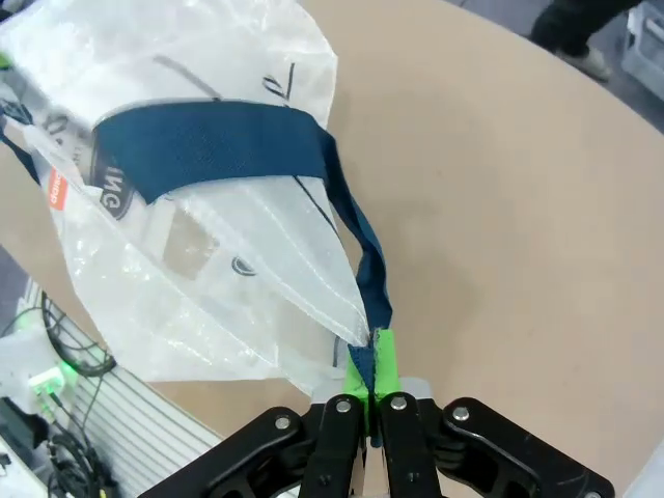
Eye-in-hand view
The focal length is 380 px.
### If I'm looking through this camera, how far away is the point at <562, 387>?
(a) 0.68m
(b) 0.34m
b

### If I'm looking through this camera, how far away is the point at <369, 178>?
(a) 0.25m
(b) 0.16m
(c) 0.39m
c

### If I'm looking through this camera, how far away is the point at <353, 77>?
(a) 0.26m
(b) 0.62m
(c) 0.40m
c

